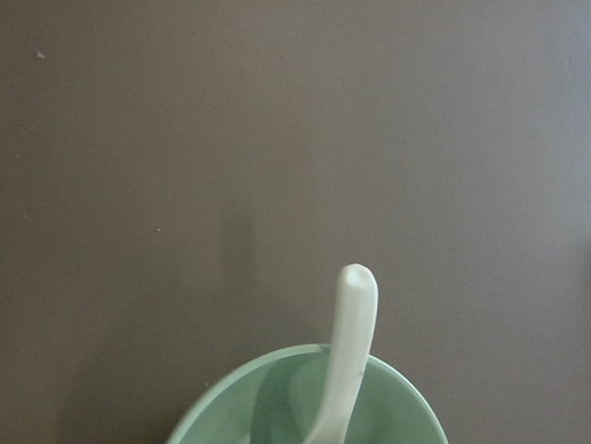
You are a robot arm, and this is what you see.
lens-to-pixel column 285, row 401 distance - 23.9 cm.
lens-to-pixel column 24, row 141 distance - 23.8 cm.
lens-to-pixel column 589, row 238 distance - 36.2 cm.
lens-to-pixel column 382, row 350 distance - 29.0 cm.
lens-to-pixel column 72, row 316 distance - 23.5 cm.
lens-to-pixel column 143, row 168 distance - 25.6 cm.
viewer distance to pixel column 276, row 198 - 27.9 cm.
